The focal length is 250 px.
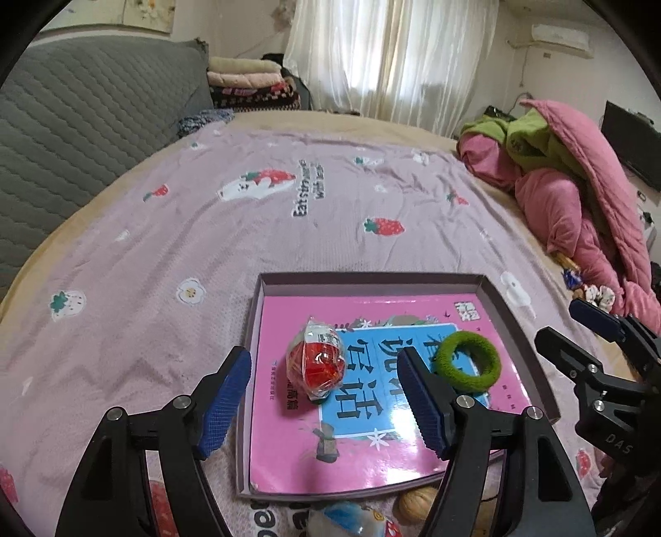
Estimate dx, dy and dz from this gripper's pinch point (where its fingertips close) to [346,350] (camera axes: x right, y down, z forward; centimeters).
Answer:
(2.0, 3.3, 11.8)

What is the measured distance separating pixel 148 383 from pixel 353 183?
51.6 cm

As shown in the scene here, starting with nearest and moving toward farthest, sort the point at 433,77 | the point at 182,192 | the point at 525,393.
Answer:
1. the point at 525,393
2. the point at 182,192
3. the point at 433,77

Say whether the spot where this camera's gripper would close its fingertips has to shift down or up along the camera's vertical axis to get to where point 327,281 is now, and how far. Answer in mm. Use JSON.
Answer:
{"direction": "up", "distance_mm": 36}

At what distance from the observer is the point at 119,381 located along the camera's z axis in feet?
0.596

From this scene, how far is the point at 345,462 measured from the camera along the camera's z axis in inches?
6.50

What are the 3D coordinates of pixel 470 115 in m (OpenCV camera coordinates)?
(1.715, -1.988, 2.185)

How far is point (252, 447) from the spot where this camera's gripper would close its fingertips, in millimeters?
119

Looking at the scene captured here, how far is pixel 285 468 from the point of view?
158mm

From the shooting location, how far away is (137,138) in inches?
24.27

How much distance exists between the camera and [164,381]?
0.200m

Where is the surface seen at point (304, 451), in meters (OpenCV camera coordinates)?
(-0.018, 0.134, 0.170)

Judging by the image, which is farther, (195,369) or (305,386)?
(195,369)

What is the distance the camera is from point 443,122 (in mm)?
2282

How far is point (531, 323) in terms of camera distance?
0.922 ft

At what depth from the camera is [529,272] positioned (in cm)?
37.6

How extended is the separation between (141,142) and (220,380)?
101.8cm

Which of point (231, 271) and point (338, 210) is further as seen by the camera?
point (338, 210)

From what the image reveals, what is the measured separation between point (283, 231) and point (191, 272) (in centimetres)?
15.3

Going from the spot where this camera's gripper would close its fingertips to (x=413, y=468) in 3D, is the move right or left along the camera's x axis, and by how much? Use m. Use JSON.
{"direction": "right", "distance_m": 0.071}

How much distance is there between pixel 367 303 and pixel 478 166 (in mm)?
828

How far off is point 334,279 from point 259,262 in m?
0.106

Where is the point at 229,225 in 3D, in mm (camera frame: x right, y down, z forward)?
(-151, -90, 371)

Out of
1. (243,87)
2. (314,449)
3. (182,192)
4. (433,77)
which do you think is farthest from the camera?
(433,77)

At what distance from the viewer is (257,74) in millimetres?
1224

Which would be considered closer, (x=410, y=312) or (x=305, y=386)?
(x=305, y=386)

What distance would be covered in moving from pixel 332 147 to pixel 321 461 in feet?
2.493
